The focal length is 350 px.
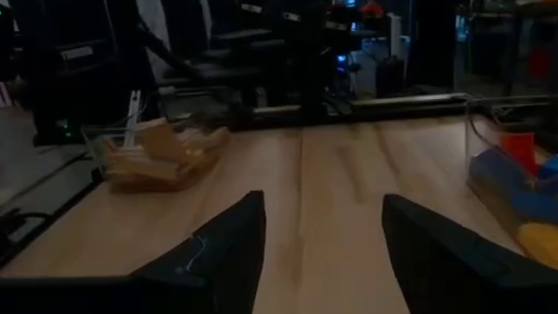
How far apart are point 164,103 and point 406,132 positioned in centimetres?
50.6

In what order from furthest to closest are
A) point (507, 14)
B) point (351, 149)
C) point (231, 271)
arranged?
point (507, 14) > point (351, 149) > point (231, 271)

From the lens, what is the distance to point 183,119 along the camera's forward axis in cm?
77.0

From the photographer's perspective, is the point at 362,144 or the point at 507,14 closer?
the point at 362,144

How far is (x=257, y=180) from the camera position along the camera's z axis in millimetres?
509

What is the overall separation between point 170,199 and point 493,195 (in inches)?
15.90

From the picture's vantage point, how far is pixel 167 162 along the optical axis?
0.535 metres

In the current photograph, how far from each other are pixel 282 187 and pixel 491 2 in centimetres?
465.8

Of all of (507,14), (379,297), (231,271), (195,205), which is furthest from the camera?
(507,14)

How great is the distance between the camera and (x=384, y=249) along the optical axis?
0.341 m

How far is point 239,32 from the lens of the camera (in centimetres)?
118.2

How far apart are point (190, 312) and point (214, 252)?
1.8 centimetres

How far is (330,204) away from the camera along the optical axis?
428 mm

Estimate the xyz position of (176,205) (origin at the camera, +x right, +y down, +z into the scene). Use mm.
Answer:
(-134, 64, 463)

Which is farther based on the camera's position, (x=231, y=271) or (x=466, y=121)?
(x=466, y=121)

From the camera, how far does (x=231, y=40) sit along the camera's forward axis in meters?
1.211

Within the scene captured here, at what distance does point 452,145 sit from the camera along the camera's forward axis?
0.557 m

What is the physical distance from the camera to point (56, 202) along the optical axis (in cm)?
51.1

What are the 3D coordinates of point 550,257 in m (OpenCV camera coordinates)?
(0.231, 0.085, 0.284)

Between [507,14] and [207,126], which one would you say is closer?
[207,126]

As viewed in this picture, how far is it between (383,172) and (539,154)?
0.244 metres

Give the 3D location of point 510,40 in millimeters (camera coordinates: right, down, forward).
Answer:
(2613, -1306, 3720)

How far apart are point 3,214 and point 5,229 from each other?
0.74 inches
